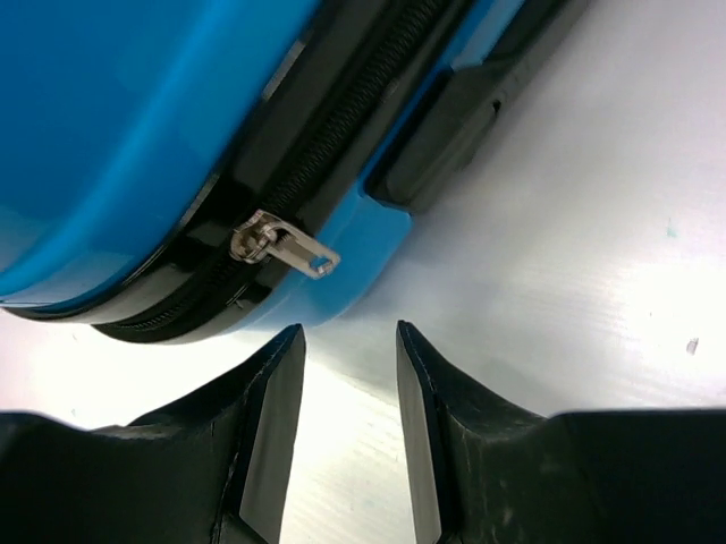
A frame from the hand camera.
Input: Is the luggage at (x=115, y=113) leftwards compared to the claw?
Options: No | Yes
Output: Yes
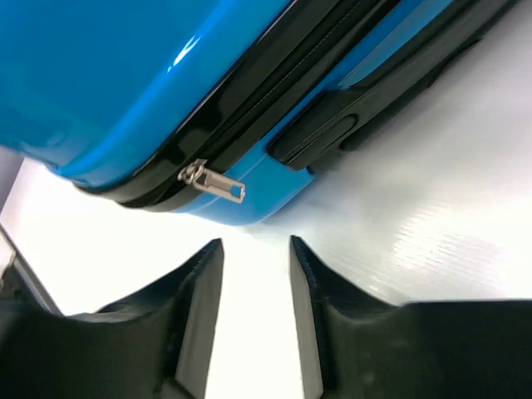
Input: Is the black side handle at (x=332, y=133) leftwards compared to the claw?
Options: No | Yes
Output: No
